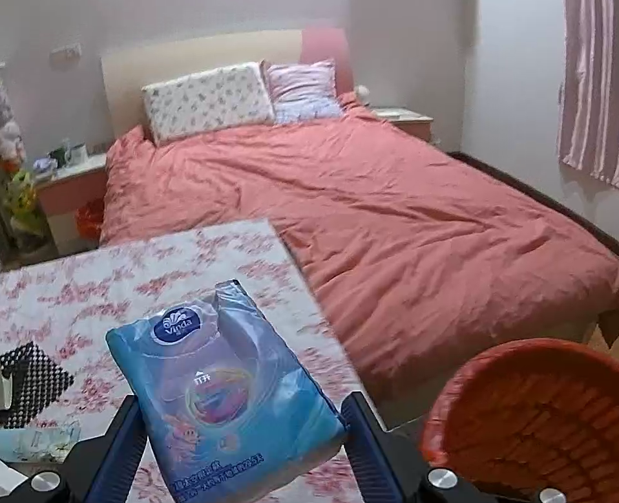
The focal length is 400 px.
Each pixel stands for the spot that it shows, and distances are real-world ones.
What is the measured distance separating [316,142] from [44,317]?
5.286ft

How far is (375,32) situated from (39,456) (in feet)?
9.416

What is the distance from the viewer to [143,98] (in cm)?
194.3

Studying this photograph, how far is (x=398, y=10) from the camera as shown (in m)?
2.425

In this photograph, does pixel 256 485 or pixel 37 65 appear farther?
pixel 37 65

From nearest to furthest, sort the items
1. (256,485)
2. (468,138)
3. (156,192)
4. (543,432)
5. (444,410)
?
1. (256,485)
2. (444,410)
3. (543,432)
4. (156,192)
5. (468,138)

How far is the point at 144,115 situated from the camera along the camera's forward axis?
79.05 inches

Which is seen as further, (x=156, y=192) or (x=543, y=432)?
(x=156, y=192)

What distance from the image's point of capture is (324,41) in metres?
2.272

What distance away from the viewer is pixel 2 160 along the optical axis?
1.702m

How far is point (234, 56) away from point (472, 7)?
1945 mm

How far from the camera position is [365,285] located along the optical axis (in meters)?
0.815

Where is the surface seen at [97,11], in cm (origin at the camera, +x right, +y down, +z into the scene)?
(-110.9, -142.3, 173.7)

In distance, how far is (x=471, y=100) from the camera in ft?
9.483

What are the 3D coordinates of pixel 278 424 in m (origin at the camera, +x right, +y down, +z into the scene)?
(-0.008, 0.047, 0.102)

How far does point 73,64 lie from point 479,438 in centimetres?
244.5

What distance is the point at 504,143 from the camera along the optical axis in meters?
2.723

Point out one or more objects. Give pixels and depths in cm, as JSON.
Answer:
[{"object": "blue tissue pack", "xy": [225, 399], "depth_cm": 10.5}, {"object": "green packet", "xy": [31, 441], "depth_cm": 20.9}, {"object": "orange basket", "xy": [564, 464], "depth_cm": 34.2}, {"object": "black dotted mat", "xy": [34, 390], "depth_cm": 26.4}, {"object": "red cover", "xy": [377, 231], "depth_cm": 105.5}]
